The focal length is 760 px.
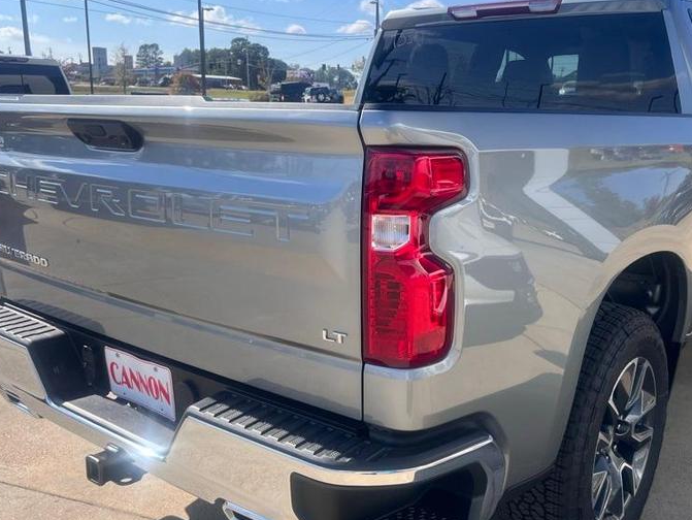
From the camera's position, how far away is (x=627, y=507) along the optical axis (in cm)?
262

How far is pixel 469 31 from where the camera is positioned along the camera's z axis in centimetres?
362

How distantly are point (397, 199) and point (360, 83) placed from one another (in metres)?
2.67

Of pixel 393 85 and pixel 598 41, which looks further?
pixel 393 85

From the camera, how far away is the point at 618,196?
7.46 feet

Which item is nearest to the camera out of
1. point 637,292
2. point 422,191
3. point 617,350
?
point 422,191

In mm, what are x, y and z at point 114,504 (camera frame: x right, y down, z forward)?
(-920, 975, 3110)

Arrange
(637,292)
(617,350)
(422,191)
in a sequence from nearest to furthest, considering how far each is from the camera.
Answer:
1. (422,191)
2. (617,350)
3. (637,292)

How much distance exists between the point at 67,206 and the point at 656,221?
1.92 m

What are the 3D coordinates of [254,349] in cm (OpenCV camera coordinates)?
(-24, 24, 205)

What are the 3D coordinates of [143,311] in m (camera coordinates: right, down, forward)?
(-0.61, 0.15, 2.36)

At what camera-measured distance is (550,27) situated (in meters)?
3.34

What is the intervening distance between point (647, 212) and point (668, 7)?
1.20 m

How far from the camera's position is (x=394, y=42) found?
3970 mm

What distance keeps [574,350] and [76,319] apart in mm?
1638

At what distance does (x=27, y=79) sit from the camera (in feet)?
32.0

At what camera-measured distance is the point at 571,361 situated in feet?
6.95

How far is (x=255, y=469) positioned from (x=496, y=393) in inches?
24.9

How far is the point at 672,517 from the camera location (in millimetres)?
2864

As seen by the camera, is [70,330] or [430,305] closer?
[430,305]

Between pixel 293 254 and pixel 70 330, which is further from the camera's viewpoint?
pixel 70 330

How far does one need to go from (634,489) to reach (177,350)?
167 cm

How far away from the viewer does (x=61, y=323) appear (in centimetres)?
274
